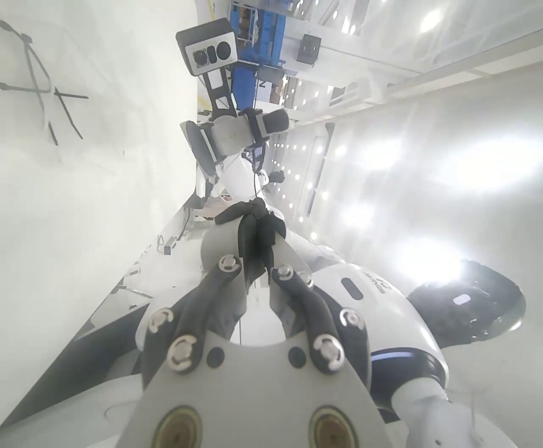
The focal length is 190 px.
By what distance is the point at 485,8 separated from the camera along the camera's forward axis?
2884 mm

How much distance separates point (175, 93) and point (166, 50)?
0.287 feet

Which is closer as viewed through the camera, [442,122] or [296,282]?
[296,282]

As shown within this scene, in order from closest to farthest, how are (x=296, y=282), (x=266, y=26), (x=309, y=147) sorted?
(x=296, y=282), (x=266, y=26), (x=309, y=147)

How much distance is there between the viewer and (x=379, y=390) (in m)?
0.353

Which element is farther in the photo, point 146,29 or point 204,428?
point 146,29

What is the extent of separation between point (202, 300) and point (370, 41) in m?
5.665

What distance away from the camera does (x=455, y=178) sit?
3.323 metres

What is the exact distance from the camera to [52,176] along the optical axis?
195mm

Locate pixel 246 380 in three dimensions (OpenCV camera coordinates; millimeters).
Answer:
(-4, 44, 53)

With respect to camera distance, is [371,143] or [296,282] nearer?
[296,282]

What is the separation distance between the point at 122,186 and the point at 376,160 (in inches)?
201.66

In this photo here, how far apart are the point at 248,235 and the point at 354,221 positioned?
17.496ft

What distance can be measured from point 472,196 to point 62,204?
4.809m

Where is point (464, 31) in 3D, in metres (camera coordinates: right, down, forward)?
(3.308, -3.107, 3.070)

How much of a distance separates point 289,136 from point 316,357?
6871 mm

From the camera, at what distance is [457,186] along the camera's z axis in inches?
130.44

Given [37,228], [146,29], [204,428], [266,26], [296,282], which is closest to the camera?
[204,428]

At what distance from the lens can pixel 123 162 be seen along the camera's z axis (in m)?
0.309

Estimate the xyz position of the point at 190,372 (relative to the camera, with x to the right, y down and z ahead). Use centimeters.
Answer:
(-2.0, 4.3, 5.4)

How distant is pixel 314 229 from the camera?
6.150m

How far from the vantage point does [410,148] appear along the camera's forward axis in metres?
3.796

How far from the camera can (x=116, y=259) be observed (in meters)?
0.318
